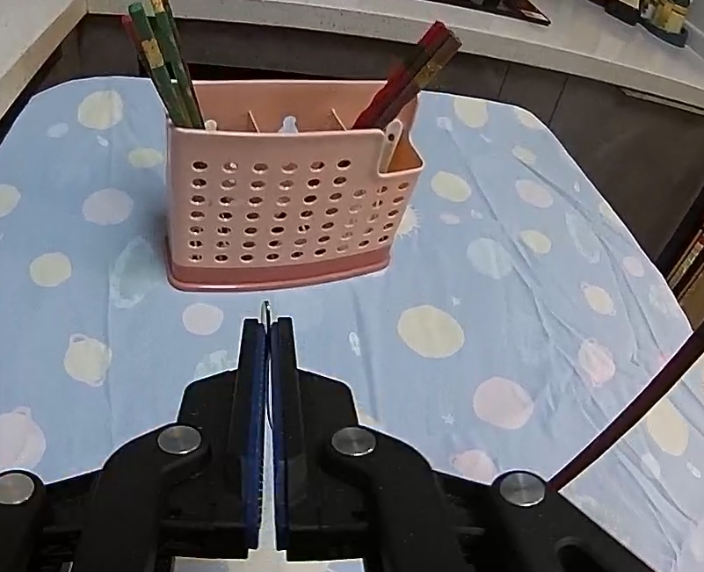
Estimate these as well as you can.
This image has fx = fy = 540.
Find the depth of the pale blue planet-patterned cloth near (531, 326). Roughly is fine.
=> I'd estimate 45 cm.
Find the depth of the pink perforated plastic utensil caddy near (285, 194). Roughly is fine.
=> I'd estimate 35 cm.
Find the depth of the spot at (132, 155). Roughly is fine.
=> I'd estimate 48 cm.
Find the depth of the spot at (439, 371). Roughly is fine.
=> I'd estimate 40 cm.
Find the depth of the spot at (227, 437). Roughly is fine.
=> I'd estimate 9 cm.
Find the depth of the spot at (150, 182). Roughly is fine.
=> I'd estimate 46 cm.
